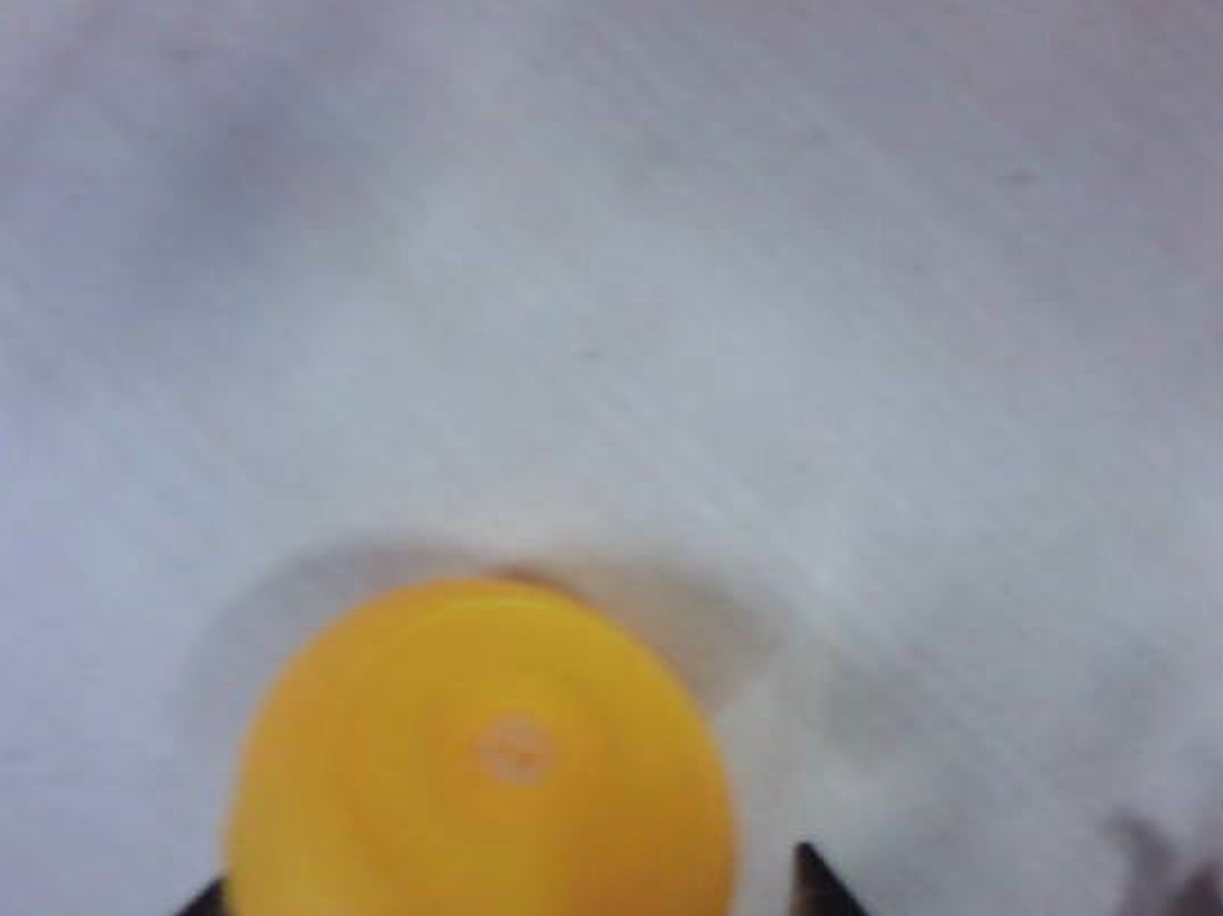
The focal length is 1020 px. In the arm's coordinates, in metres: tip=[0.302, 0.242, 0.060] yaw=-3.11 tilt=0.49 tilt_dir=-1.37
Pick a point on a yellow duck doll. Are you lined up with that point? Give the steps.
Yellow duck doll: at (484, 790)
Going straight down, the gripper lands at: (542, 860)
Offset right in the picture ≈ -0.004 m
Offset up in the picture ≈ 0.009 m
Picture right, in the arm's axes = (cos(yaw), sin(yaw)) = (cos(-3.11), sin(-3.11)) = (-1.000, -0.032)
Picture up, in the arm's axes = (-sin(yaw), cos(yaw)) = (0.032, -1.000)
Move = offset right × picture right + offset up × picture up = -0.004 × (-1.000, -0.032) + 0.009 × (0.032, -1.000) = (0.004, -0.009) m
New position = tip + move = (0.302, 0.242) + (0.004, -0.009) = (0.306, 0.233) m
Distance to move = √(0.004² + (-0.009)²) = 0.010 m
Lined up (within 0.02 m)? 0.010 < 0.02, so yes
